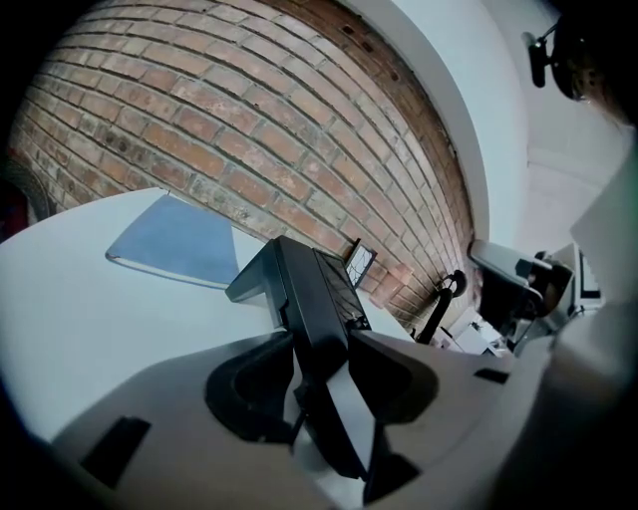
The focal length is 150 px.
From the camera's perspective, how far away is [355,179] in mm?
371

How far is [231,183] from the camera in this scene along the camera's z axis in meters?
0.280

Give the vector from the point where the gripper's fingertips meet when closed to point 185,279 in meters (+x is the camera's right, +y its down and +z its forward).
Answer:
(-0.149, -0.029, 0.014)

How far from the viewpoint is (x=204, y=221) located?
8.92 inches

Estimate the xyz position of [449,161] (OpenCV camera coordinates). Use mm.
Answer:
(522, -386, 441)

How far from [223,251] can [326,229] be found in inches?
10.66

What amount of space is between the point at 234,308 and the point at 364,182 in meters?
0.412

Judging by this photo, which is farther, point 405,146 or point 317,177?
point 405,146

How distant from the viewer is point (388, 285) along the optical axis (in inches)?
19.82

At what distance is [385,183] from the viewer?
40.3 centimetres

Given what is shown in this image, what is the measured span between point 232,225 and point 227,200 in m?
0.059

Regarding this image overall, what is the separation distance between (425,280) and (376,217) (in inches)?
22.29

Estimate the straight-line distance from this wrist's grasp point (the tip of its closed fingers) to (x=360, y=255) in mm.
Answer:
372

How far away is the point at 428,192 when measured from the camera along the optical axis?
473 mm

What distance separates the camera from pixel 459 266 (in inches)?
34.12

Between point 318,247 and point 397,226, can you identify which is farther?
point 397,226

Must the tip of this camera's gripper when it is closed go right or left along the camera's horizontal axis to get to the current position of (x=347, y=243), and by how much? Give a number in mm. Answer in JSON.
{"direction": "right", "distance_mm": 72}

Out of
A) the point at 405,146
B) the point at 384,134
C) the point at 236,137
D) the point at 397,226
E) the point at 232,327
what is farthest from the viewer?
the point at 397,226

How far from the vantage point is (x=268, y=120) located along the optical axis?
9.67 inches

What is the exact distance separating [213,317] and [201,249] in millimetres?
102

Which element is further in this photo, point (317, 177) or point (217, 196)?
point (317, 177)

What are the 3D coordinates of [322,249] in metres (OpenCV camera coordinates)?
(0.004, -0.018, 0.432)

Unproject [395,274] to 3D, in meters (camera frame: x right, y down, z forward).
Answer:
(0.255, 0.064, 0.484)

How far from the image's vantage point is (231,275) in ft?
0.575

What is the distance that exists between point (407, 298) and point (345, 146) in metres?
0.783

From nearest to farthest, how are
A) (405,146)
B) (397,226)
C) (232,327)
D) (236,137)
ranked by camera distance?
(232,327), (236,137), (405,146), (397,226)
